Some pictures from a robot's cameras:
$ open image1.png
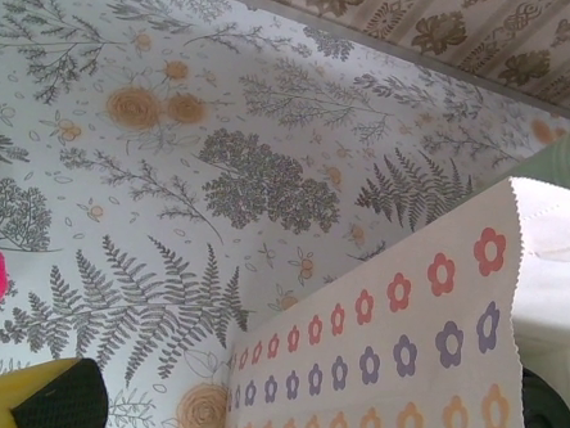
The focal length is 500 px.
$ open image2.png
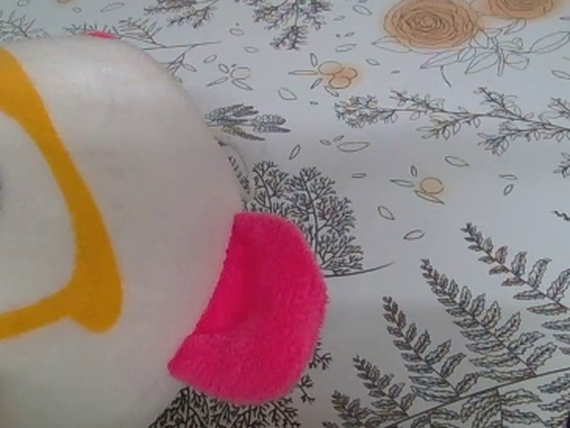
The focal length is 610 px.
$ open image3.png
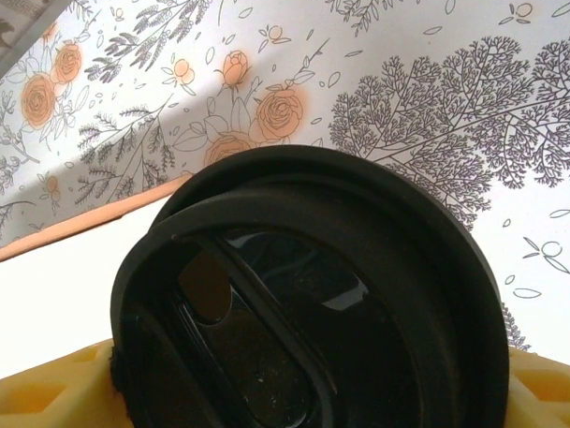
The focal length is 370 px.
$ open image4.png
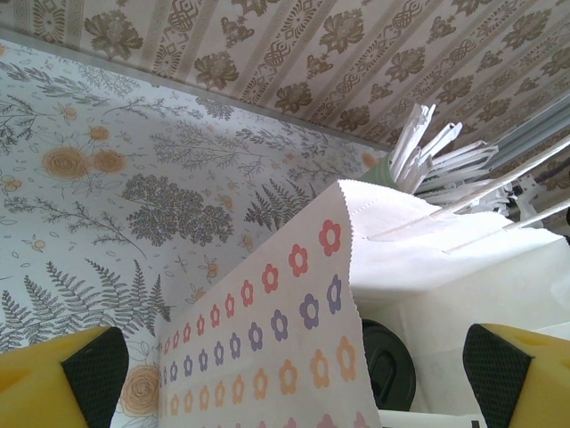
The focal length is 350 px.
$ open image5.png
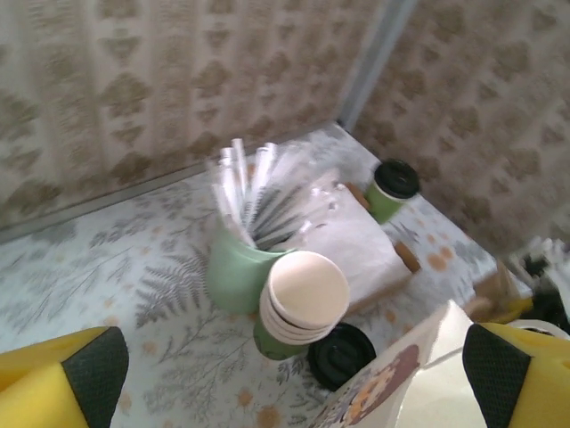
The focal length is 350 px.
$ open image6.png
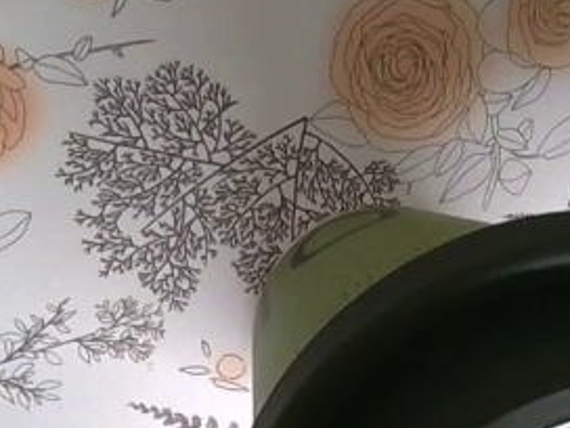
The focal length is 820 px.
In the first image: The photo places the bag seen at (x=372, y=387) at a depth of 187mm.
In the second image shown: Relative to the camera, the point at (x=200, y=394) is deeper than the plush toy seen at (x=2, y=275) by 65mm.
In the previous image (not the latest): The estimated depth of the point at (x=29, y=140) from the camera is 429mm.
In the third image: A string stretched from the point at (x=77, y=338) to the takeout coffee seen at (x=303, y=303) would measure 191mm.
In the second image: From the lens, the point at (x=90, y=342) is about 108mm away.
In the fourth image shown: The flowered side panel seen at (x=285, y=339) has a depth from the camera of 152mm.
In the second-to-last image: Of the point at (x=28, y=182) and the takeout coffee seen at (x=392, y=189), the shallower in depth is the point at (x=28, y=182).
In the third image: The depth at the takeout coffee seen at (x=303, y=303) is 68mm.
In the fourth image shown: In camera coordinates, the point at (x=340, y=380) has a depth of 118mm.
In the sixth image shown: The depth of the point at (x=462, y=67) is 214mm.
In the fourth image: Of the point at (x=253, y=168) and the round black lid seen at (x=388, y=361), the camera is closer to the round black lid seen at (x=388, y=361).
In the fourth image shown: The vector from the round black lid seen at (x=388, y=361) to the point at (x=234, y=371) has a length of 164mm.
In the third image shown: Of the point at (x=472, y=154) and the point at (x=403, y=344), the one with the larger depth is the point at (x=472, y=154).
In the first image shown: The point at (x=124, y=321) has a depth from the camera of 349mm.
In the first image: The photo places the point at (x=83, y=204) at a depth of 368mm.
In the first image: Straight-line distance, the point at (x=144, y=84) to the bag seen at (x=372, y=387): 329mm.
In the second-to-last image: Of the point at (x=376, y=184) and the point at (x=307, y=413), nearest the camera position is the point at (x=307, y=413).
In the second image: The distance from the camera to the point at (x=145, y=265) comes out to 115mm.
